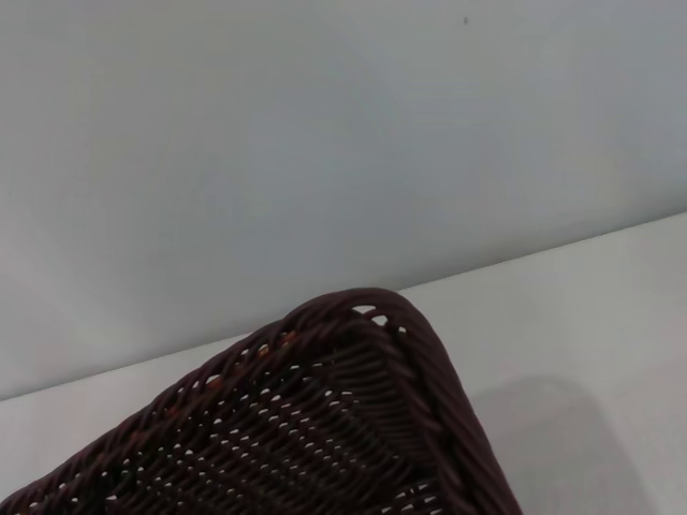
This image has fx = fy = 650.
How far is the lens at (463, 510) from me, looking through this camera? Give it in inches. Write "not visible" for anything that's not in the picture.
not visible
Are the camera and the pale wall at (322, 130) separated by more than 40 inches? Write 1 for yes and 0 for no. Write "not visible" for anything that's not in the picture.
0
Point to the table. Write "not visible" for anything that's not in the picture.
(601, 312)
